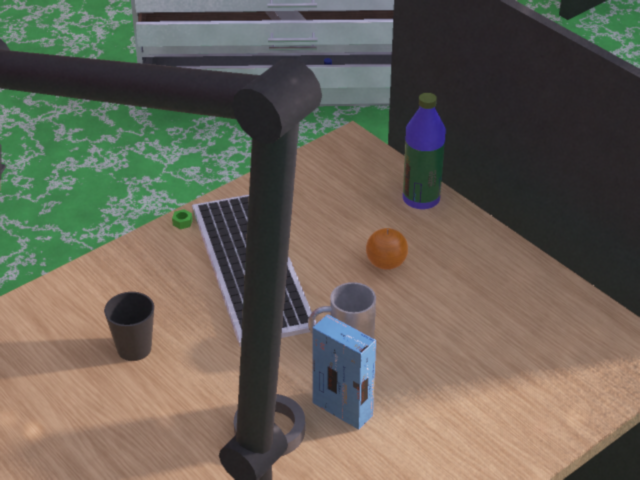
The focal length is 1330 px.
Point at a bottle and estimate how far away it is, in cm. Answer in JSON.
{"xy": [424, 156], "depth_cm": 231.4}
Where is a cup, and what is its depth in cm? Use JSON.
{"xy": [131, 324], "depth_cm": 213.0}
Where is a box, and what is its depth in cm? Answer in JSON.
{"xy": [343, 371], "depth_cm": 194.3}
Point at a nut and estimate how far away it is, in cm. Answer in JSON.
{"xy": [182, 219], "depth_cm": 234.4}
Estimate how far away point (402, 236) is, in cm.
224.8
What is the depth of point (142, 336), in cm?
207.0
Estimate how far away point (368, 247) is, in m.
2.245
